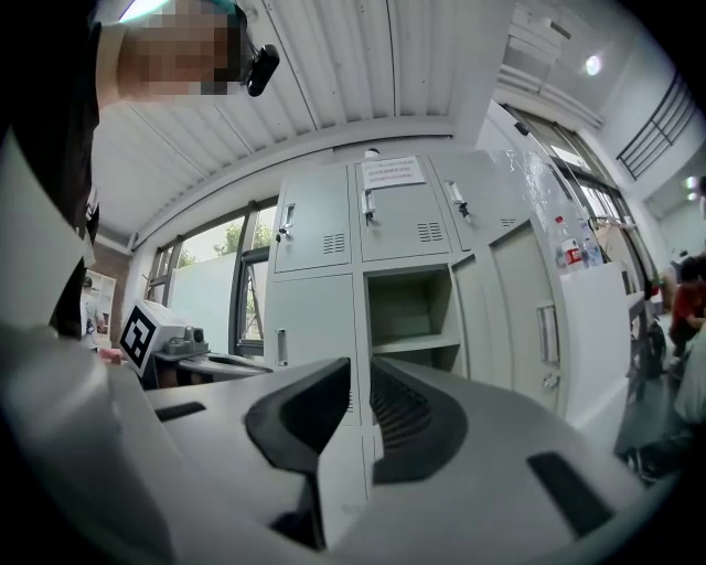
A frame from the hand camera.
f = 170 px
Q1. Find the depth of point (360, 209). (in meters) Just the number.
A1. 0.521

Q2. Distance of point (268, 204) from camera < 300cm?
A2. yep

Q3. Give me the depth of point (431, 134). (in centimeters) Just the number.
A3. 112.2

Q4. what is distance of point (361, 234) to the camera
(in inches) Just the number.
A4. 19.5

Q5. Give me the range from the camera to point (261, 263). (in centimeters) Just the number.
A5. 151.0

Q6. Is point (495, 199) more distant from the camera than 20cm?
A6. yep

